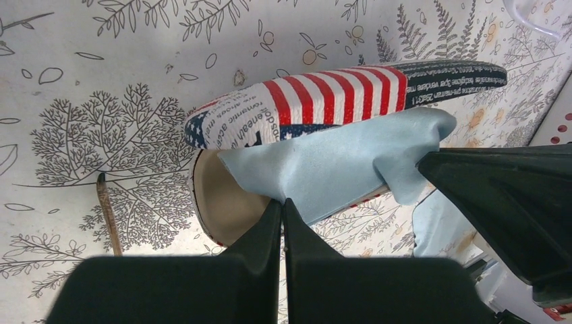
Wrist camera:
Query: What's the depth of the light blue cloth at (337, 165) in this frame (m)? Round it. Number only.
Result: 0.15
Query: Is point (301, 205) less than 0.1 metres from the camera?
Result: no
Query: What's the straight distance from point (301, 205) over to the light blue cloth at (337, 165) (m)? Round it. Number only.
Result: 0.03
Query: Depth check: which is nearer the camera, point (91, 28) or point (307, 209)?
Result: point (91, 28)
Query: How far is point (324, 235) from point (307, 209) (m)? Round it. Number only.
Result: 0.09
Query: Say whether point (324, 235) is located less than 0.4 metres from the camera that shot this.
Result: yes
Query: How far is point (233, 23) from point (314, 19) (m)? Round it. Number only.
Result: 0.04
